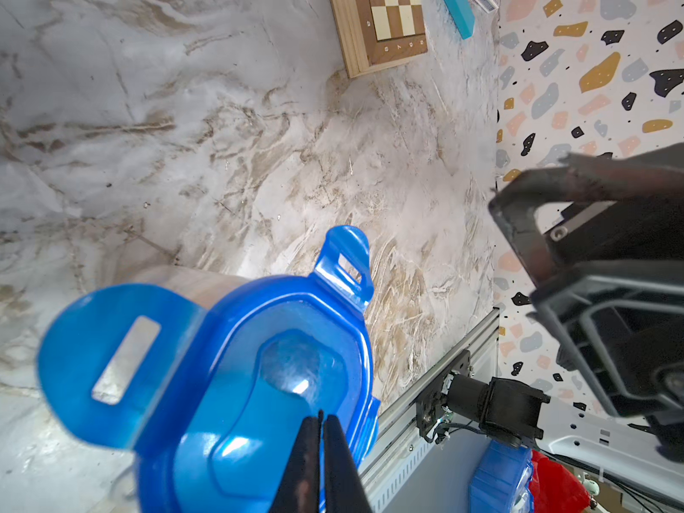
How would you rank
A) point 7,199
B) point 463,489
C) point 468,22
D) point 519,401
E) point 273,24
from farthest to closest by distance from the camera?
1. point 463,489
2. point 468,22
3. point 519,401
4. point 273,24
5. point 7,199

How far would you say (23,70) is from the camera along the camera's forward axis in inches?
5.42

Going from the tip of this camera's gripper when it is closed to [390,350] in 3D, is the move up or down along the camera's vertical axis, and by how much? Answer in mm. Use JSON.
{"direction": "down", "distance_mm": 67}

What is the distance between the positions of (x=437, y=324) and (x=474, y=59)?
43.8 centimetres

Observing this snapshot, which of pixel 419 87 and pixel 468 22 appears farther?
pixel 468 22

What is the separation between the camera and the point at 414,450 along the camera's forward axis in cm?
46.0

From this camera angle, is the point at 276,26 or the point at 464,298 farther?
the point at 464,298

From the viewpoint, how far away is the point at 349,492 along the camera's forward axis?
6.1 cm

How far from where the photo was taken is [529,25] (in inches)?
24.43

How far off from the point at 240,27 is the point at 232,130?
0.07 meters

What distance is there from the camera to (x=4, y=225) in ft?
0.44

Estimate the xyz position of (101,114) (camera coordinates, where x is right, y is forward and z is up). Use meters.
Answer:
(-0.141, 0.161, 0.078)

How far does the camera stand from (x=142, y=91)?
0.18 metres

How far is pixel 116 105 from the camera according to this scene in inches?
6.54

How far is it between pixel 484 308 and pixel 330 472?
0.68m

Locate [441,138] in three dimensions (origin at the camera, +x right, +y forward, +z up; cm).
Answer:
(15.2, 46.5, 17.0)

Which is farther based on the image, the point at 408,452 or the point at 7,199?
the point at 408,452

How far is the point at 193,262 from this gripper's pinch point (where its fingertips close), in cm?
15.8

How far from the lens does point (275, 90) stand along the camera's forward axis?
0.25m

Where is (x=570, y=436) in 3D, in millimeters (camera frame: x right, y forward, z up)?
(295, 387, -219)

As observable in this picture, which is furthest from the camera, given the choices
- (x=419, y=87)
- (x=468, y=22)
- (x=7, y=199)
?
(x=468, y=22)

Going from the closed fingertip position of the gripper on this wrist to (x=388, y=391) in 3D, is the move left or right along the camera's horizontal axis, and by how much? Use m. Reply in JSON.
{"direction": "right", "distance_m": 0.070}

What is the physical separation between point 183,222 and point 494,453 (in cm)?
85.9

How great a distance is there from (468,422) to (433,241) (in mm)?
406

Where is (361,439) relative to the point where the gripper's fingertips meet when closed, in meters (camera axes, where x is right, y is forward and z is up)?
(0.015, 0.022, -0.016)

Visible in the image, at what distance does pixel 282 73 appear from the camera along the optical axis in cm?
25.0

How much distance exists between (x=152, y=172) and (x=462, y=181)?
19.44 inches
